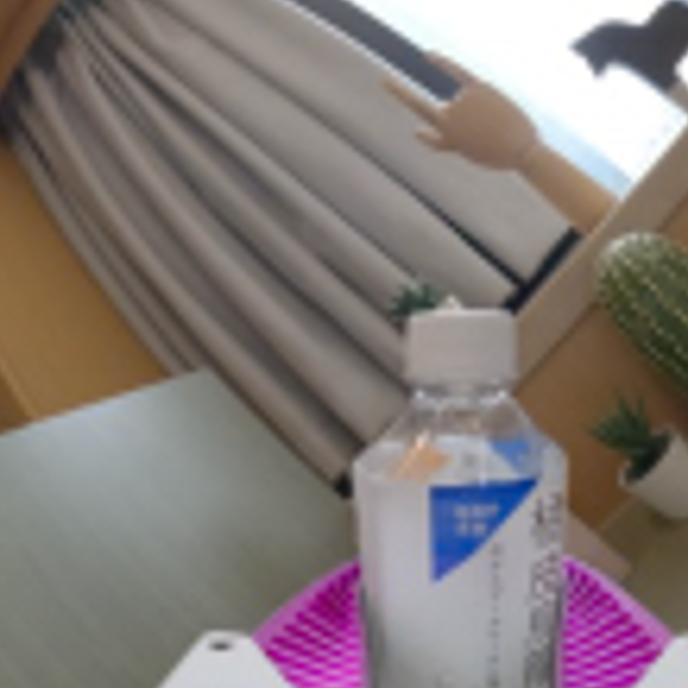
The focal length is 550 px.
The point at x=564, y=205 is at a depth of 53.2 cm.
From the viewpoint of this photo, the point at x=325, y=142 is 82.7 cm away.
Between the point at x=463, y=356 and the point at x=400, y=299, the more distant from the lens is the point at x=400, y=299.
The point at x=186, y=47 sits 92.9 cm from the camera.
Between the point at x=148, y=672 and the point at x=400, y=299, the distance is 38.8 cm.
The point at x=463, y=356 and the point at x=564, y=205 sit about 48.9 cm from each other.
